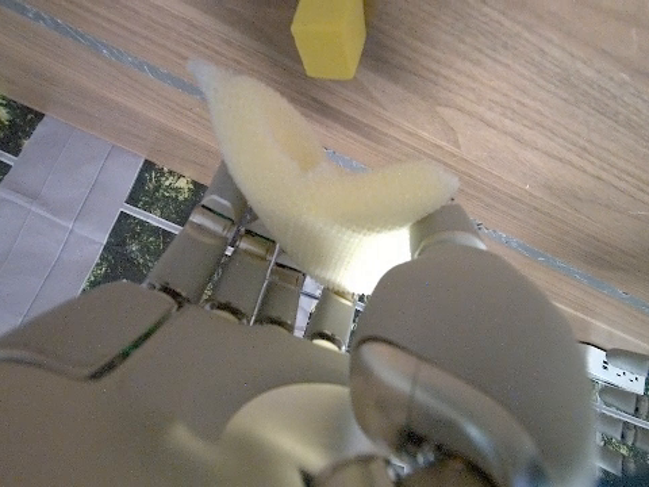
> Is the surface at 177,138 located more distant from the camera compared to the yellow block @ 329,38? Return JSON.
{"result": true}
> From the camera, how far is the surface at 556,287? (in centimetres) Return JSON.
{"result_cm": 36.3}
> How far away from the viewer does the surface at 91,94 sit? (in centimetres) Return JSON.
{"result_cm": 32.5}
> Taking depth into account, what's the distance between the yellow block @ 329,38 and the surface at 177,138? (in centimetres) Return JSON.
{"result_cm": 28.5}
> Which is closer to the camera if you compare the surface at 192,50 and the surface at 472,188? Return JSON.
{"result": "surface at 192,50"}
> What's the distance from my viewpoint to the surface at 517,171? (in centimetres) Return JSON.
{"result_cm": 20.2}
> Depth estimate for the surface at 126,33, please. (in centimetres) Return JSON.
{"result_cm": 21.3}
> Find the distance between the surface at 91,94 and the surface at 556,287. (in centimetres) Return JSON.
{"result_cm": 56.7}
